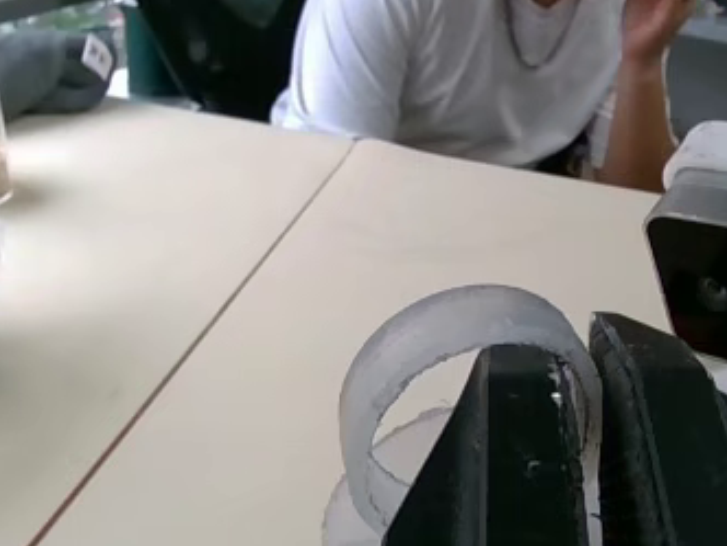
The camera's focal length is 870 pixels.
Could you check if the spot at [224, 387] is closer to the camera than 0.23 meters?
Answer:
No
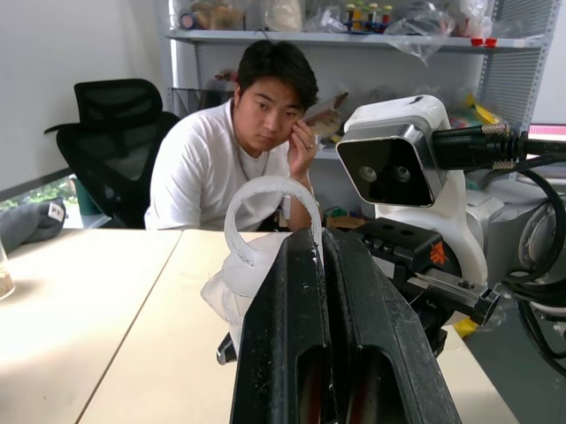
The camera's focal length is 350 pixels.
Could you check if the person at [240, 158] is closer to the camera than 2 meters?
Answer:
Yes
